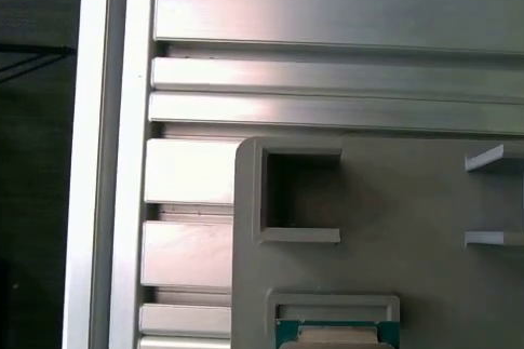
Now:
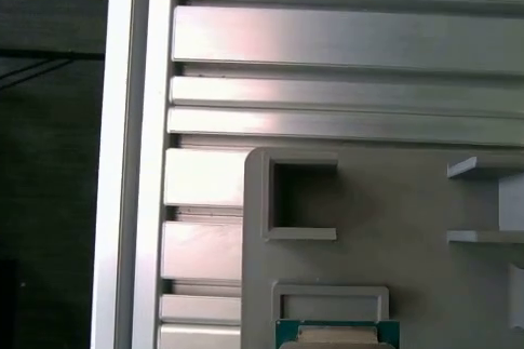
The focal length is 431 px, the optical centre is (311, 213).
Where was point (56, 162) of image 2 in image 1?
[50, 161]
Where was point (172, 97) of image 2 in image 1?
[154, 81]
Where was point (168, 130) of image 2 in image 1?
[149, 118]
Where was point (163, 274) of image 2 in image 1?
[144, 281]
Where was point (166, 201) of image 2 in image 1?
[148, 198]
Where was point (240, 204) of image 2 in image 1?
[230, 202]
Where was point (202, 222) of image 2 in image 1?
[188, 221]
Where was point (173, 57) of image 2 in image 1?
[155, 36]
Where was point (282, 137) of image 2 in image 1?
[278, 126]
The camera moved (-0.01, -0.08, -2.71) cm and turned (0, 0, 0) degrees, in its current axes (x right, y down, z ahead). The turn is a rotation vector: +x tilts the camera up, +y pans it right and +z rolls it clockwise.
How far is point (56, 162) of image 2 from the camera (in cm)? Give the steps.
Same point in image 1: (50, 161)
Lens distortion: small
Without the rotation = (50, 161) rotated by (0, 0, 0) degrees = (50, 161)
Shift in x = 50 - 56 = -6 px, too small to triangulate
Estimated depth ~ 108.4 cm
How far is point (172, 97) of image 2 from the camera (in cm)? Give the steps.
Same point in image 1: (154, 81)
Lens distortion: small
Without the rotation = (154, 81) rotated by (0, 0, 0) degrees = (154, 81)
Shift in x = 154 - 172 = -18 px
Pixels from centre = 154 - 311 = -157 px
Depth = (focal length * move right - pixels from centre * move ahead) / shift = (431 * (-0.01) - (-157) * (-2.71)) / (-18) = (-4.31 - 425.47) / (-18) = -429.78 / (-18) = 23.9 cm
